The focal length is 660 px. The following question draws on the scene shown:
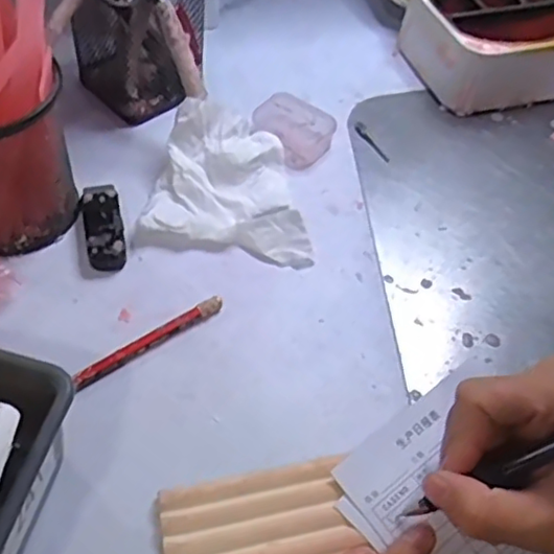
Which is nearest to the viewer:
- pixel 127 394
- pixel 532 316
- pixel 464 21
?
pixel 127 394

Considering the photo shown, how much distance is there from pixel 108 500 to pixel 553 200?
0.354m

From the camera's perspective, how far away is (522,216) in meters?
0.454

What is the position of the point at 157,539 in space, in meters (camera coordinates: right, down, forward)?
(-0.056, 0.122, 0.300)

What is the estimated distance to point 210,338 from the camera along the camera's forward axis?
37.3 centimetres

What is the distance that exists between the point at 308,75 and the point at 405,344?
0.265 meters

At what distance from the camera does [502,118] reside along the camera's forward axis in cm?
52.8

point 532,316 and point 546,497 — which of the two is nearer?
point 546,497

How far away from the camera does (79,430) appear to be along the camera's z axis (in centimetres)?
33.0

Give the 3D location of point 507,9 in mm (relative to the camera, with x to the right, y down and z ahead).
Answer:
(178, -207, 530)

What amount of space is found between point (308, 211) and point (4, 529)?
27.1 centimetres

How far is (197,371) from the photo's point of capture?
35.9 centimetres

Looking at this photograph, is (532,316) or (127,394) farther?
(532,316)

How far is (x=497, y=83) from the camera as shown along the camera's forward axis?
51.3 centimetres

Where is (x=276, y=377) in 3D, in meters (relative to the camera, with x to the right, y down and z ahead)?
(-0.001, 0.056, 0.365)

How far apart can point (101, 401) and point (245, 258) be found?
0.127 meters

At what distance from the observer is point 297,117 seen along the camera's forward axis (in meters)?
0.484

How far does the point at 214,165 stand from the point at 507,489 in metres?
0.268

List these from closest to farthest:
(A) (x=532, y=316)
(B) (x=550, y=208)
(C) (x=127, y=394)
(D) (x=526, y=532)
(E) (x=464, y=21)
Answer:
(D) (x=526, y=532) < (C) (x=127, y=394) < (A) (x=532, y=316) < (B) (x=550, y=208) < (E) (x=464, y=21)

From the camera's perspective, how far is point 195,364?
14.23 inches

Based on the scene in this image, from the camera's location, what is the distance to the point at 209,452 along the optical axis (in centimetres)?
33.4

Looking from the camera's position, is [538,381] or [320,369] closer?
[538,381]

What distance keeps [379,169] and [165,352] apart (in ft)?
0.698
